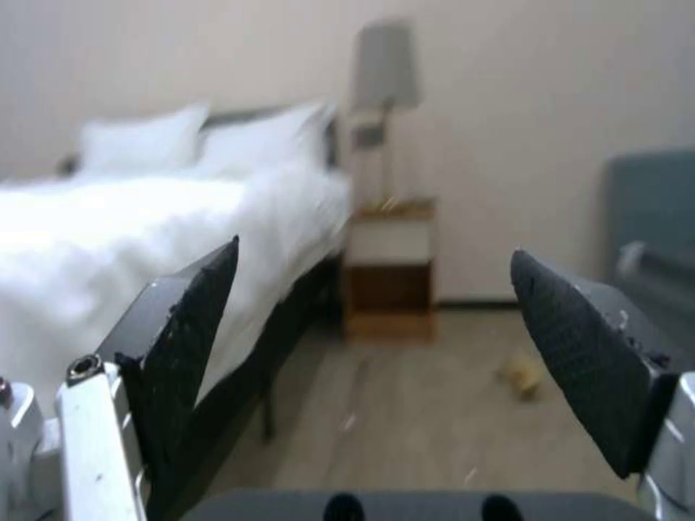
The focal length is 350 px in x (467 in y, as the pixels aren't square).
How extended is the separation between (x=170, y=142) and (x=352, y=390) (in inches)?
52.33

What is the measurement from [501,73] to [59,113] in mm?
2602

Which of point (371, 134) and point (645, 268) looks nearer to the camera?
point (645, 268)

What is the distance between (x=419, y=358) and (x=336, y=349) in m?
0.36

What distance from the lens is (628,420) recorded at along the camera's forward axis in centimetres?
8.8

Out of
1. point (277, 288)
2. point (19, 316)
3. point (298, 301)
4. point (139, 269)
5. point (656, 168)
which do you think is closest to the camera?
point (19, 316)

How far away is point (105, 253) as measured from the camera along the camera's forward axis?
15.64 inches

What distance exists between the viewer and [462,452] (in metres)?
0.95

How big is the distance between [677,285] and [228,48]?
2124 millimetres

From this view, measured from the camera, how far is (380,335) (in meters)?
1.60

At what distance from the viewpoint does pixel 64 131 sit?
7.253ft

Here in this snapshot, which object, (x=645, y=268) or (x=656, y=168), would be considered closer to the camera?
(x=645, y=268)

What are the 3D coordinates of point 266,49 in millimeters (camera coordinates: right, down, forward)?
(-429, -849, 1899)

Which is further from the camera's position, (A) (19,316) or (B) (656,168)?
(B) (656,168)

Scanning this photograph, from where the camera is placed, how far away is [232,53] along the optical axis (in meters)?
1.93

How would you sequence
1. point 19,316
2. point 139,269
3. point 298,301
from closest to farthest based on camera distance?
point 19,316, point 139,269, point 298,301

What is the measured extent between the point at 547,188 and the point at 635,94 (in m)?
0.47

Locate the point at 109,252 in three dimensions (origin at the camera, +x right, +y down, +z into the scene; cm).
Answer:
(-27.2, -0.5, 40.3)

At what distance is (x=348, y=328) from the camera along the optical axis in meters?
1.65

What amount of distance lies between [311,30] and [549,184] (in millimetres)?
1342

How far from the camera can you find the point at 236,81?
195.3cm

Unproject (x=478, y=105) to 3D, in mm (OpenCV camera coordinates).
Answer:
(659, -575, 1750)

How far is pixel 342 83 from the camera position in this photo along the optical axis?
1.86 m
